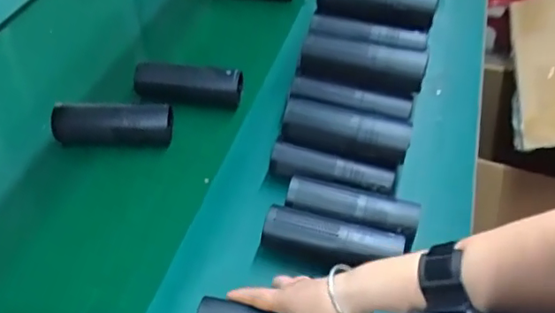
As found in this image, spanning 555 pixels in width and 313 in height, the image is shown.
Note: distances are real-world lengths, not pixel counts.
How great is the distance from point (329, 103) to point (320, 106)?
1.2cm

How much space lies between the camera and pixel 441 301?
0.43 metres

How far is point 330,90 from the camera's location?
0.73m

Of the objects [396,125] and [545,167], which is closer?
[396,125]

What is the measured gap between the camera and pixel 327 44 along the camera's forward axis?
0.75 m

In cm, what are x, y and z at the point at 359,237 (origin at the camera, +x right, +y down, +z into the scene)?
(9.4, 9.3, 62.6)

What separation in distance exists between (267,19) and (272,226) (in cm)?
67.1

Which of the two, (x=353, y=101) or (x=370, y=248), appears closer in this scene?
(x=370, y=248)

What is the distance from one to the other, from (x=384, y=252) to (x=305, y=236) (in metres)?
0.09

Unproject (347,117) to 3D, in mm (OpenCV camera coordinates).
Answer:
(91, -51, 707)

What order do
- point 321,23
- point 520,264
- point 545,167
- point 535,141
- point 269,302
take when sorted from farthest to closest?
point 545,167 > point 535,141 > point 321,23 > point 269,302 > point 520,264

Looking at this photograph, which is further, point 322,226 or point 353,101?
point 353,101

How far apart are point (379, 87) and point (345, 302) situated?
1.131 ft

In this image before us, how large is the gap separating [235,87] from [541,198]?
89.6 cm

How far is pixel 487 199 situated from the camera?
133.1 cm

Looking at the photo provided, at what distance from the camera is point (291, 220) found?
25.31 inches

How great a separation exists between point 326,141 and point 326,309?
0.892ft

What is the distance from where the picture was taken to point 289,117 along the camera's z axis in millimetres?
714

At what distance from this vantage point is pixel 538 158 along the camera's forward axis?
1114 mm

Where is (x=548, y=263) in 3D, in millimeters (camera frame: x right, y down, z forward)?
(196, 78, 393)

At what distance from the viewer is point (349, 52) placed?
2.422 ft

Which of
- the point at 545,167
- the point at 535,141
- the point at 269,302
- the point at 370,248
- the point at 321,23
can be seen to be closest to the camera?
the point at 269,302

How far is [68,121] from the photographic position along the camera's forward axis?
0.78 meters
